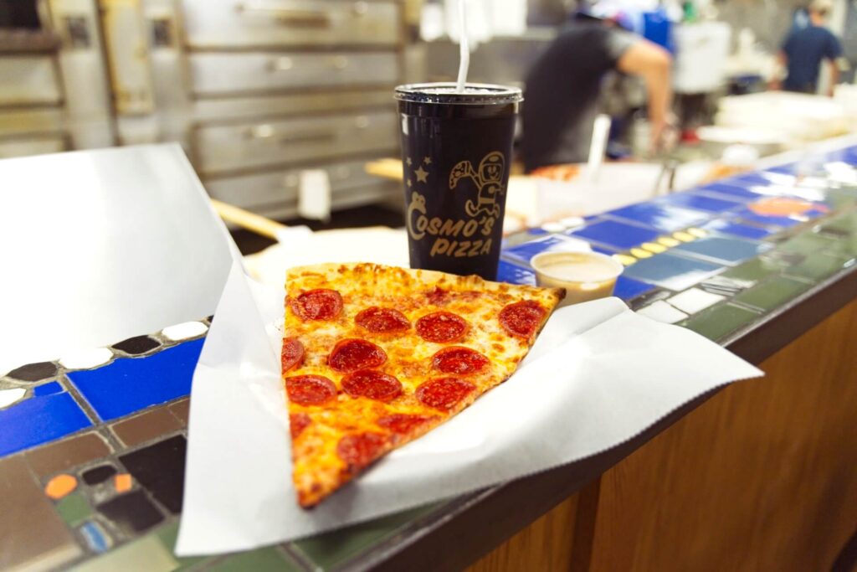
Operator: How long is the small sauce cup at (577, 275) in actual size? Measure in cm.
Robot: approx. 6.9 centimeters
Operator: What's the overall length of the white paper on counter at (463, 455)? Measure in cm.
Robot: approx. 33.5 centimeters
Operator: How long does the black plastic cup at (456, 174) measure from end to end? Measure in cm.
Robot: approx. 13.7 centimeters
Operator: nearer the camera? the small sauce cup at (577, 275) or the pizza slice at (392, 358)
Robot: the pizza slice
